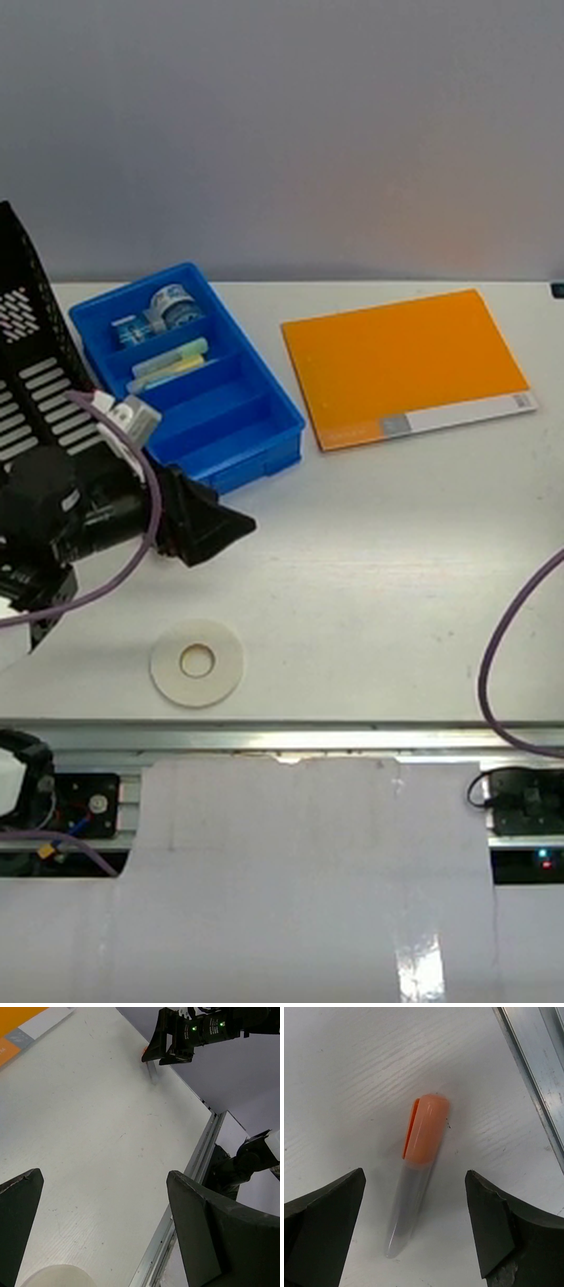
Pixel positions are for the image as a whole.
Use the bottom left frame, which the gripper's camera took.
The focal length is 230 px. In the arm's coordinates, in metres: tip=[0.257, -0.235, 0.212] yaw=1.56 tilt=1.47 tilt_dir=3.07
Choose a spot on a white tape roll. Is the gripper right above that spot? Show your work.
White tape roll: pixel (55, 1277)
Where the gripper would land: (30, 1233)
Offset right in the image ≈ 0.041 m
Offset up in the image ≈ -0.049 m
Image right, in the arm's axes = (cos(yaw), sin(yaw)) = (cos(1.56), sin(1.56)) = (0.011, 1.000)
Image up, in the arm's axes = (-sin(yaw), cos(yaw)) = (-1.000, 0.011)
Move = offset right × image right + offset up × image up = 0.041 × (0.011, 1.000) + (-0.049) × (-1.000, 0.011) = (0.049, 0.040) m
Target = tip + move = (0.257, -0.235) + (0.049, 0.040) = (0.306, -0.195) m
Length of the move = √(0.049² + 0.040²) = 0.063 m
Lined up (within 0.02 m)? 0.063 ≥ 0.02, so no
